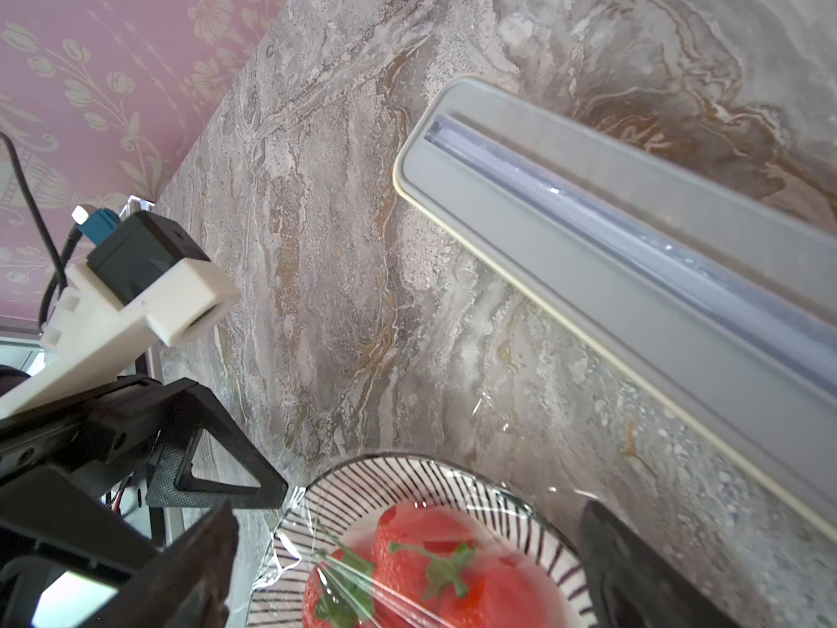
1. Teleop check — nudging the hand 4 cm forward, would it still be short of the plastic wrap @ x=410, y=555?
nope
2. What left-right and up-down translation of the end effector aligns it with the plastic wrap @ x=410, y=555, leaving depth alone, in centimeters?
0.2 right, then 5.8 down
